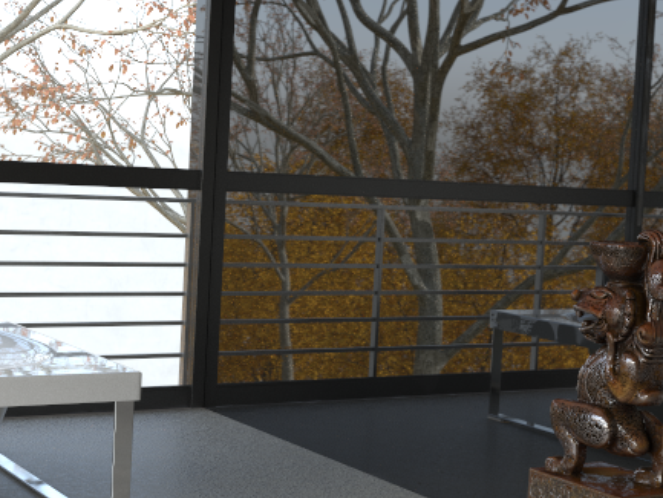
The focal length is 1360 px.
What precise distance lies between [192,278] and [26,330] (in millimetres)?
5574

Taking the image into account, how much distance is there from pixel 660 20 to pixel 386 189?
4.65ft

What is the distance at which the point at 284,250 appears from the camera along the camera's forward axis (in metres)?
5.59

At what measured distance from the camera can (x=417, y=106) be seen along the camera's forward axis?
4.80 m

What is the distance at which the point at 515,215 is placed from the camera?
14.2 feet

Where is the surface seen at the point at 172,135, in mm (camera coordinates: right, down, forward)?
(-960, -683, 8149)

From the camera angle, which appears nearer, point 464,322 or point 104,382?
point 104,382

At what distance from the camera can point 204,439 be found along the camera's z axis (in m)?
5.50

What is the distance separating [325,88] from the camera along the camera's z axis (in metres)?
5.33

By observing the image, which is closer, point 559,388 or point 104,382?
point 104,382

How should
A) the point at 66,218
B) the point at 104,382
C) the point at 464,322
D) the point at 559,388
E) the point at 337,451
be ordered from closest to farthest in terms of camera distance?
the point at 104,382 < the point at 559,388 < the point at 464,322 < the point at 337,451 < the point at 66,218

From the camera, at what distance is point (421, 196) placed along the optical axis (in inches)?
188

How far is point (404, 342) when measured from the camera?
485cm

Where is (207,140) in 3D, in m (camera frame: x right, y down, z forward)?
(-0.56, -0.49, 6.10)

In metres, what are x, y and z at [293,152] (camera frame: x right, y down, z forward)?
(-0.16, -0.39, 5.53)

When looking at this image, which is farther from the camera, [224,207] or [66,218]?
[66,218]

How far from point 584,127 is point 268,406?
2160 mm

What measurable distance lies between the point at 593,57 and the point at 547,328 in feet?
2.75

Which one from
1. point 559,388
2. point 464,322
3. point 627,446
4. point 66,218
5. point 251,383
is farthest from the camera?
point 66,218

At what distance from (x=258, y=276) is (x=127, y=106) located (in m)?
2.52

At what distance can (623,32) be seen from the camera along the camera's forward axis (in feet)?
12.9

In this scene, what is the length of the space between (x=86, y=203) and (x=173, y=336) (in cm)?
99

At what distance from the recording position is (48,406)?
5820mm
